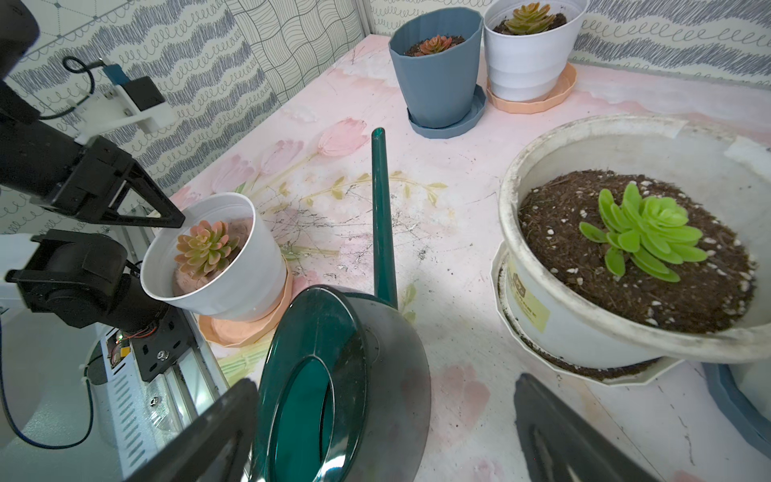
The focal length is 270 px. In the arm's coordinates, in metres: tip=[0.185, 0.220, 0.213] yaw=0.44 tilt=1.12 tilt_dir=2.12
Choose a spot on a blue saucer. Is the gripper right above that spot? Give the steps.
Blue saucer: pixel (467, 123)
Where the gripper would land: (432, 429)
Offset right in the picture: about 0.098 m
Offset up in the picture: about 0.383 m
Picture right, in the arm's axes = (cos(yaw), sin(yaw)) = (cos(0.44), sin(0.44)) = (0.905, 0.426)
Picture up, in the arm's axes = (-sin(yaw), cos(yaw)) = (-0.426, 0.905)
Move = offset right * picture right + offset up * picture up = 0.098 * (0.905, 0.426) + 0.383 * (-0.426, 0.905) = (-0.074, 0.388) m
New position = tip + move = (0.185, 0.220) + (-0.074, 0.388) = (0.111, 0.608) m
Length of the move = sqrt((-0.074)^2 + 0.388^2) = 0.395 m
Lined up (within 0.02 m)? 0.395 >= 0.02, so no
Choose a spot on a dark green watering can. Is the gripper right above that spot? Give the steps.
Dark green watering can: pixel (343, 407)
Where the gripper would land: (432, 429)
Offset right in the picture: about -0.038 m
Offset up in the picture: about 0.002 m
Picture right, in the arm's axes = (cos(yaw), sin(yaw)) = (cos(0.44), sin(0.44)) = (0.905, 0.426)
Picture up, in the arm's axes = (-sin(yaw), cos(yaw)) = (-0.426, 0.905)
Move = offset right * picture right + offset up * picture up = -0.038 * (0.905, 0.426) + 0.002 * (-0.426, 0.905) = (-0.035, -0.014) m
New position = tip + move = (0.185, 0.220) + (-0.035, -0.014) = (0.150, 0.206) m
Length of the move = sqrt((-0.035)^2 + (-0.014)^2) = 0.038 m
Lined up (within 0.02 m)? 0.038 >= 0.02, so no
